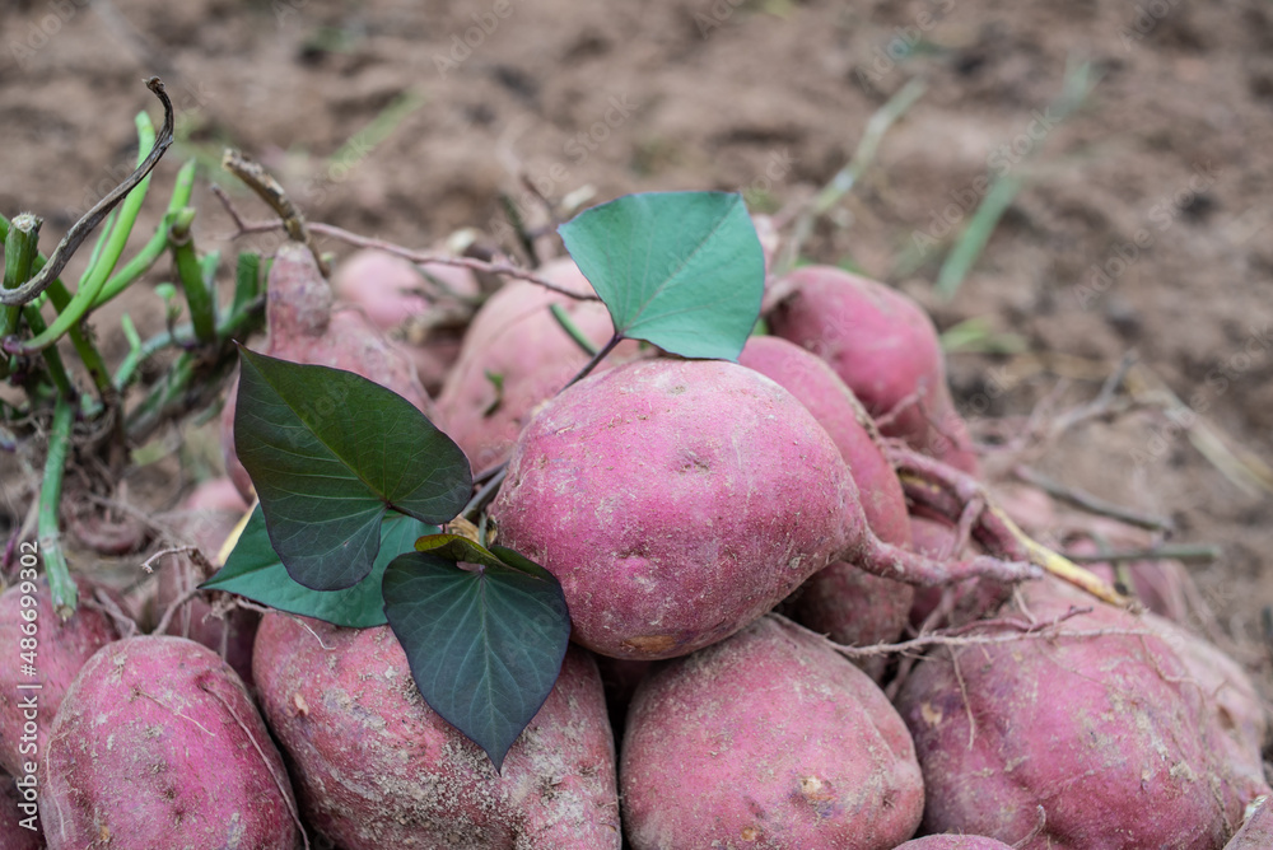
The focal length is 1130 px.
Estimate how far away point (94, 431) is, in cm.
44.5
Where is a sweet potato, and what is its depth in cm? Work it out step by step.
Position in the image: (686, 504)
Opposite edges: (503, 489), (1026, 569)
Size in pixels = sqrt((1026 - 503)^2 + (569 - 489)^2) = 529 px
Actual size: about 16.7 cm
Distance = focal length * actual size / size in pixels = 1130 * 16.7 / 529 = 35.7 cm
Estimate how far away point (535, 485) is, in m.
0.360
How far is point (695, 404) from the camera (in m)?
0.363
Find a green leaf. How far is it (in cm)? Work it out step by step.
Position in the image: (339, 466)
Opposite edges: (239, 382), (441, 522)
Size in pixels = sqrt((441 - 239)^2 + (522 - 382)^2) = 246 px
Actual size: about 7.4 cm
Distance = focal length * actual size / size in pixels = 1130 * 7.4 / 246 = 34.0 cm
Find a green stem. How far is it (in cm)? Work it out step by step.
Position in the image: (106, 257)
Opposite edges: (35, 351), (154, 130)
Size in pixels = sqrt((154 - 35)^2 + (351 - 130)^2) = 251 px
Actual size: about 9.0 cm
Distance = focal length * actual size / size in pixels = 1130 * 9.0 / 251 = 40.5 cm
